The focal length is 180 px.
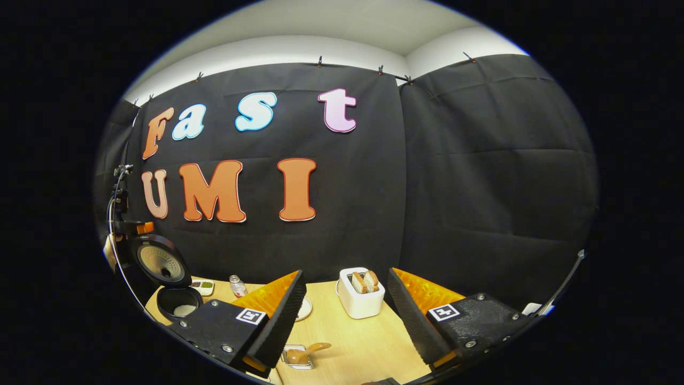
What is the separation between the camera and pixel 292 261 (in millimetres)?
753

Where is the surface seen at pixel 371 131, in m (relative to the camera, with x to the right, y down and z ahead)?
(0.139, -0.370, 0.784)

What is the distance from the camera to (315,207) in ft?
2.469

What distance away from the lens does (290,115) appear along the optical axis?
26.28 inches

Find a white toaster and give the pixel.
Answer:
[363,299]

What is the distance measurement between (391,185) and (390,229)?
26.8 centimetres

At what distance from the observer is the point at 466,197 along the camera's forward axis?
0.563 meters

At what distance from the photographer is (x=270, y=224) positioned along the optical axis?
706 millimetres

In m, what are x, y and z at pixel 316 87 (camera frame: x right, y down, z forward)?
(-0.132, -0.617, 0.676)

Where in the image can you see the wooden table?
[363,342]

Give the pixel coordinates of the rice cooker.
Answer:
(170, 283)

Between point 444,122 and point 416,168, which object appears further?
point 416,168

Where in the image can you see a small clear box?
(294, 359)

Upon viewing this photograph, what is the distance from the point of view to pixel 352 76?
71.9 cm

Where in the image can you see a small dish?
[203, 287]

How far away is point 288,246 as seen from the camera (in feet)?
2.429

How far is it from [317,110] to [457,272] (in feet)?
3.461

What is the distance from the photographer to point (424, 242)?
749 millimetres

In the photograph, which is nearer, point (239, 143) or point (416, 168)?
point (239, 143)

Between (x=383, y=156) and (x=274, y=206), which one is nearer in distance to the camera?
(x=274, y=206)

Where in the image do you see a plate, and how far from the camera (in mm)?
(305, 309), 529 mm

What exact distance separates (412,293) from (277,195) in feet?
2.298

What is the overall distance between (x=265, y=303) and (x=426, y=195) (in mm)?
815
